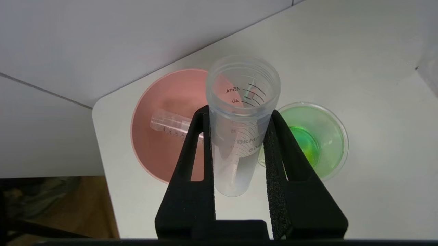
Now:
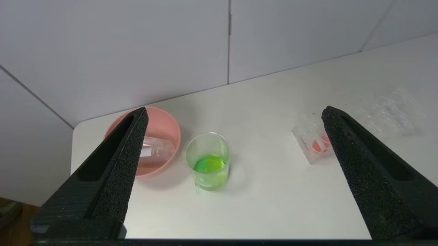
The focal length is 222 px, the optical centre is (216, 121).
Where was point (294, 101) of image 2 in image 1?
[415, 12]
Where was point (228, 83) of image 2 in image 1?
[292, 4]
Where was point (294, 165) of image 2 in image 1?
[424, 124]
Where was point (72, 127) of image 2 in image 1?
[89, 108]
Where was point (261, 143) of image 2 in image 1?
[363, 95]
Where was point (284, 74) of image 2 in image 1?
out of view
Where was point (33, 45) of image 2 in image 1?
out of view
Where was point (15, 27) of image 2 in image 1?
out of view
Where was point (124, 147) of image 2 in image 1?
on the gripper
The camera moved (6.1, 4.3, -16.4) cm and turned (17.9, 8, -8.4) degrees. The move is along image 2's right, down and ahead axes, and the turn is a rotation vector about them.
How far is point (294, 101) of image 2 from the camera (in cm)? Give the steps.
Same point in image 1: (415, 12)
Lens distortion: small
With the camera's turn undone = (415, 12) rotated by (-17.9, -8, 8.4) degrees = (360, 117)
Disparity in x = 360 − 294 = 66 px
Pixels from centre = 360 − 216 = 144 px
Depth = (focal length × move right − pixels from centre × move ahead) ÷ disparity = (222 × 6.1 − 144 × (-16.4)) ÷ 66 = (1354.2 − (-2361.6)) ÷ 66 = 3715.8 ÷ 66 = 56.3 cm
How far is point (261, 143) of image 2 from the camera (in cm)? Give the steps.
Same point in image 1: (363, 95)
Lens distortion: small
With the camera's turn undone = (363, 95) rotated by (-17.9, -8, 8.4) degrees = (322, 183)
Disparity in x = 322 − 261 = 61 px
Pixels from centre = 322 − 216 = 106 px
Depth = (focal length × move right − pixels from centre × move ahead) ÷ disparity = (222 × 6.1 − 106 × (-16.4)) ÷ 61 = (1354.2 − (-1738.4)) ÷ 61 = 3092.6 ÷ 61 = 50.7 cm
